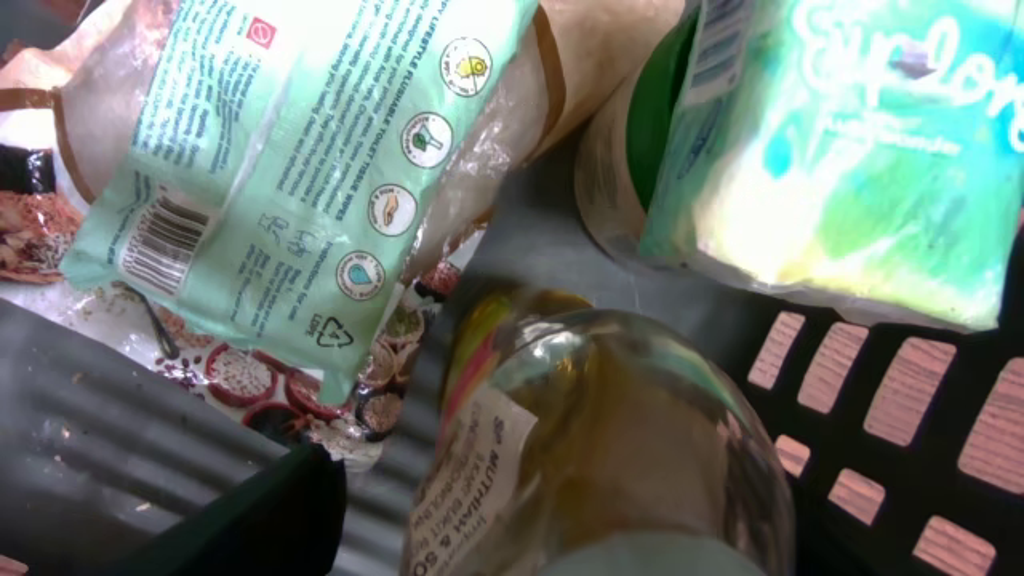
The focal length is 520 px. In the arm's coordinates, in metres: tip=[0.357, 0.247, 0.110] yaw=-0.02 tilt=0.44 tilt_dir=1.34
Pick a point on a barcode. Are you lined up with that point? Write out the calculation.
Barcode: at (165, 239)
Going straight down, the gripper lands at: (486, 378)
Error right in the picture ≈ -0.082 m
Error up in the picture ≈ 0.044 m
Picture right, in the arm's axes = (cos(yaw), sin(yaw)) = (cos(-0.02), sin(-0.02)) = (1.000, -0.020)
Picture up, in the arm's axes = (-sin(yaw), cos(yaw)) = (0.020, 1.000)
Move = error right × picture right + error up × picture up = -0.082 × (1.000, -0.020) + 0.044 × (0.020, 1.000) = (-0.081, 0.046) m
Target = tip + move = (0.357, 0.247) + (-0.081, 0.046) = (0.276, 0.293) m
Distance to move = √((-0.081)² + 0.046²) = 0.093 m
Lined up (within 0.02 m)? 0.093 ≥ 0.02, so no
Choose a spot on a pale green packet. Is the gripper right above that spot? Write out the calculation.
Pale green packet: at (317, 95)
Going straight down, the gripper lands at: (486, 378)
Error right in the picture ≈ -0.042 m
Error up in the picture ≈ 0.077 m
Picture right, in the arm's axes = (cos(yaw), sin(yaw)) = (cos(-0.02), sin(-0.02)) = (1.000, -0.020)
Picture up, in the arm's axes = (-sin(yaw), cos(yaw)) = (0.020, 1.000)
Move = error right × picture right + error up × picture up = -0.042 × (1.000, -0.020) + 0.077 × (0.020, 1.000) = (-0.040, 0.078) m
Target = tip + move = (0.357, 0.247) + (-0.040, 0.078) = (0.317, 0.325) m
Distance to move = √((-0.040)² + 0.078²) = 0.088 m
Lined up (within 0.02 m)? 0.088 ≥ 0.02, so no
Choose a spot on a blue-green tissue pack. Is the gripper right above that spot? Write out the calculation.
Blue-green tissue pack: at (840, 186)
Going straight down, the gripper lands at: (486, 378)
Error right in the picture ≈ 0.047 m
Error up in the picture ≈ 0.050 m
Picture right, in the arm's axes = (cos(yaw), sin(yaw)) = (cos(-0.02), sin(-0.02)) = (1.000, -0.020)
Picture up, in the arm's axes = (-sin(yaw), cos(yaw)) = (0.020, 1.000)
Move = error right × picture right + error up × picture up = 0.047 × (1.000, -0.020) + 0.050 × (0.020, 1.000) = (0.048, 0.049) m
Target = tip + move = (0.357, 0.247) + (0.048, 0.049) = (0.405, 0.296) m
Distance to move = √(0.048² + 0.049²) = 0.069 m
Lined up (within 0.02 m)? 0.069 ≥ 0.02, so no
